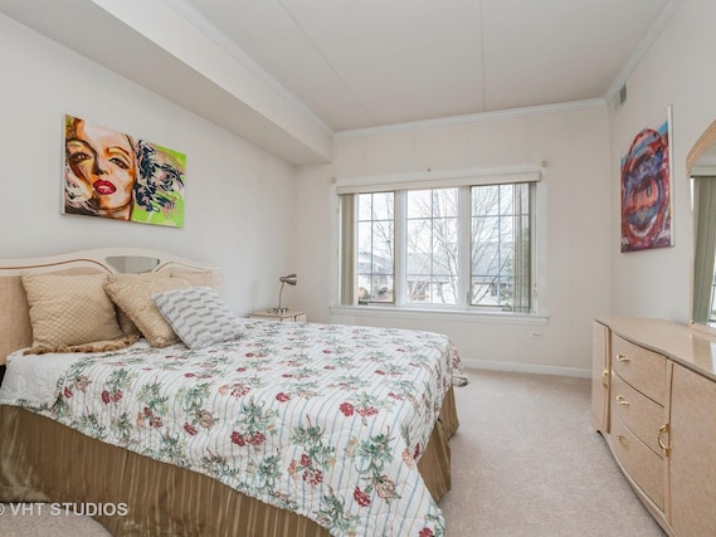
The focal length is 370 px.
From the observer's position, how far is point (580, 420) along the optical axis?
2.66m

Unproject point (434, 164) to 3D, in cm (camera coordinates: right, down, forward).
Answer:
(84, -115, 412)

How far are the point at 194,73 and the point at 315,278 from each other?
2.62 m

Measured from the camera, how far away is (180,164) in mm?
2972

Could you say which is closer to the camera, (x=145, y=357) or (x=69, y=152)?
(x=145, y=357)

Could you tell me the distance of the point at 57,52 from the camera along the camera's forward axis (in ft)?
7.13

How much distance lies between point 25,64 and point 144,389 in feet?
6.48

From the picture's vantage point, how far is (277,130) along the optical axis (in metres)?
3.47

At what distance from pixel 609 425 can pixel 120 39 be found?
3.63 m

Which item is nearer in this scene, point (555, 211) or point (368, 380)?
point (368, 380)

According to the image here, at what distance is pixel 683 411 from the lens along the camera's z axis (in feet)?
4.60

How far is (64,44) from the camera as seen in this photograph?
7.17ft

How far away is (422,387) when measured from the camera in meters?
1.54

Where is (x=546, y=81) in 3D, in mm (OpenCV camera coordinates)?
(1636, -1626, 3268)

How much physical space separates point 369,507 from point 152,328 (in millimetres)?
1509

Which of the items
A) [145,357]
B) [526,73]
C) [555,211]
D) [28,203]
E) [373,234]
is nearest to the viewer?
[145,357]

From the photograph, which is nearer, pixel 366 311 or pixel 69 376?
pixel 69 376

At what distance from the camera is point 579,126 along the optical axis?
12.1 feet

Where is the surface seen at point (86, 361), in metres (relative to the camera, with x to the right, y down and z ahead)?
(-1.22, 0.42, 1.65)

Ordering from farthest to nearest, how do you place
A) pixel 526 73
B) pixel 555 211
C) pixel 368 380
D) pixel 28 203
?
pixel 555 211 > pixel 526 73 > pixel 28 203 > pixel 368 380

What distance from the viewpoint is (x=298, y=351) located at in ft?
6.40

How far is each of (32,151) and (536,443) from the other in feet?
11.2

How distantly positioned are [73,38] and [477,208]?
3565 mm
